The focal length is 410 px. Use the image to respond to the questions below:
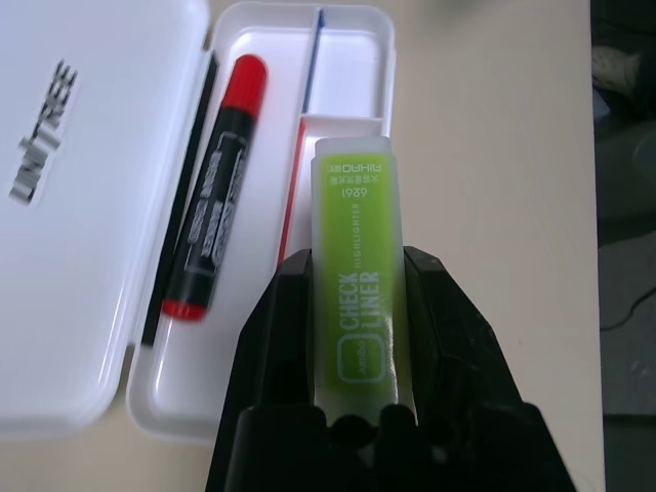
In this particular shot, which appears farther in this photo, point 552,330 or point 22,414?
point 552,330

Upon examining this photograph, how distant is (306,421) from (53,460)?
0.14 meters

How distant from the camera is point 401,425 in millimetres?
61

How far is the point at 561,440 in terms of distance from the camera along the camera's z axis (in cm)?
15.0

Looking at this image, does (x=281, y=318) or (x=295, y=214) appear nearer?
(x=281, y=318)

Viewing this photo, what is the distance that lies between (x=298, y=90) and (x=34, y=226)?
0.402 ft

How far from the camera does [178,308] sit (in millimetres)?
155

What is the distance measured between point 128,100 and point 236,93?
0.04 m

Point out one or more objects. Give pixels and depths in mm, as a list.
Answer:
- lime-green highlighter [354, 297]: 105 mm

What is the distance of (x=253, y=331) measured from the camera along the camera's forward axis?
85 mm

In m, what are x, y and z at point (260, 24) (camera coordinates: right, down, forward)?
(-0.034, -0.113, 0.203)

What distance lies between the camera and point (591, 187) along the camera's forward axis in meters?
0.18

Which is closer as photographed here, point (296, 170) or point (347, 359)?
point (347, 359)

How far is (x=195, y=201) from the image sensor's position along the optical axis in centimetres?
16.6

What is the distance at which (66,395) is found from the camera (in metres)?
0.14

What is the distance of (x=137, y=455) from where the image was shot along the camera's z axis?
15.3 cm

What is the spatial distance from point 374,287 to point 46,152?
0.12 metres

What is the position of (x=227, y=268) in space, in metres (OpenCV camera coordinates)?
(-0.042, 0.008, 0.169)
